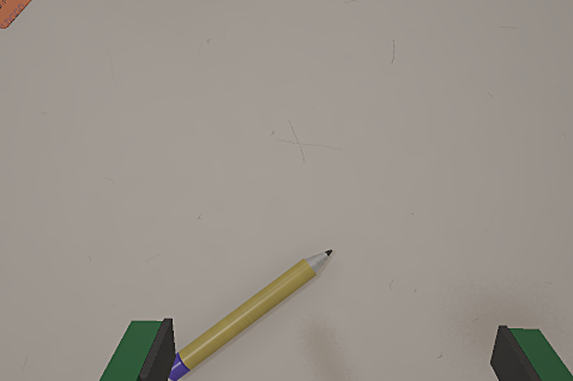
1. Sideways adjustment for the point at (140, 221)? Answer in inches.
left 3.5
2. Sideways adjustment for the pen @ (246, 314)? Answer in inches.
left 1.4
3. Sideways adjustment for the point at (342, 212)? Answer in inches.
right 0.5
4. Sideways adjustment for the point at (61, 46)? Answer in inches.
left 5.1
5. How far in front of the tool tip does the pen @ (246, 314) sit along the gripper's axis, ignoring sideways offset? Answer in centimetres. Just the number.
8.8
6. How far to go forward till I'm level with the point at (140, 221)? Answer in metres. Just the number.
0.115
